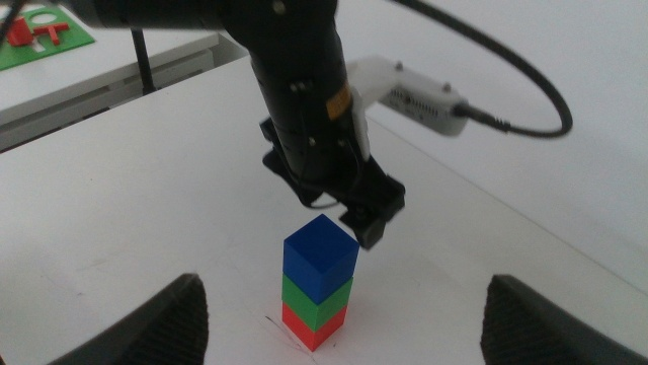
**Give the along-axis distance from the fingertip plane to the blue cube seen at (x=320, y=248).**
~24.9cm.

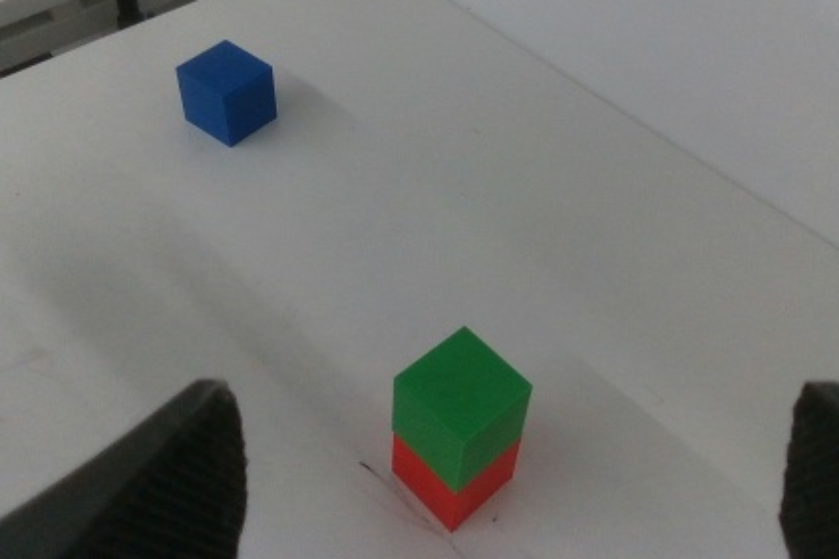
**Give the along-axis distance from the fingertip plane to the green cube seen at (x=462, y=392).**
~27.0cm.

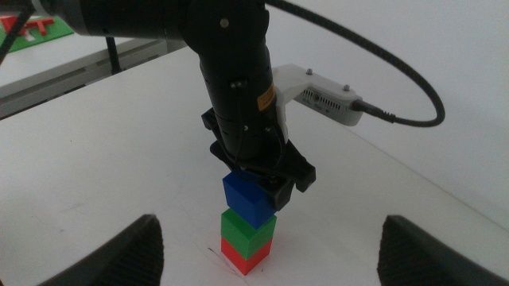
**Give the along-axis distance from the fingertip plane to the blue cube seen at (x=248, y=202).**
~21.9cm.

